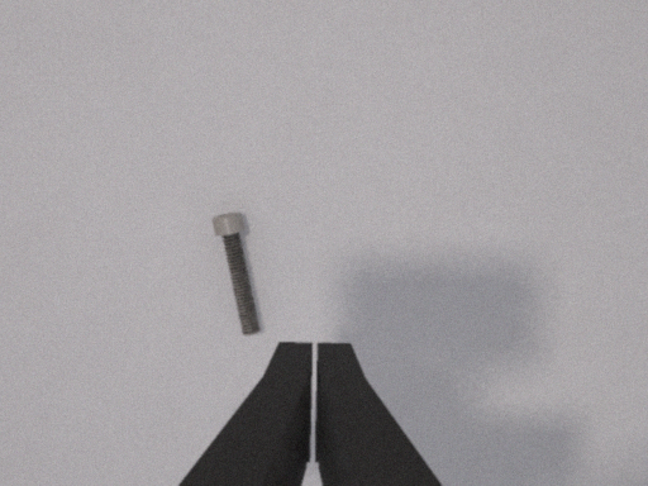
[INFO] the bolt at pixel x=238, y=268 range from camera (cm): 21
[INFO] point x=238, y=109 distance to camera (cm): 21
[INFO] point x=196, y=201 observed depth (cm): 22
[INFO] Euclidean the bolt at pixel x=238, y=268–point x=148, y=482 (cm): 11
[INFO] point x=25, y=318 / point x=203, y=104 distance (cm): 12
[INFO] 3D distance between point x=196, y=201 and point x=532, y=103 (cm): 14
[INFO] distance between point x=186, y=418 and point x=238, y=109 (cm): 14
